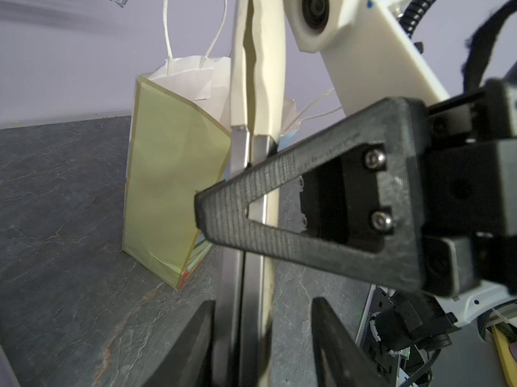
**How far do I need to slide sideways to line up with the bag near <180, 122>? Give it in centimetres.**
It comes to 7.4 cm left.

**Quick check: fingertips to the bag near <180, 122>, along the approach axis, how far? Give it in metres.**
Approximately 0.156 m.

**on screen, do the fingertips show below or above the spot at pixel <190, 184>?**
In the picture, the fingertips are below the spot at pixel <190, 184>.

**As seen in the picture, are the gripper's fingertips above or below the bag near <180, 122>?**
In the picture, the gripper's fingertips are below the bag near <180, 122>.

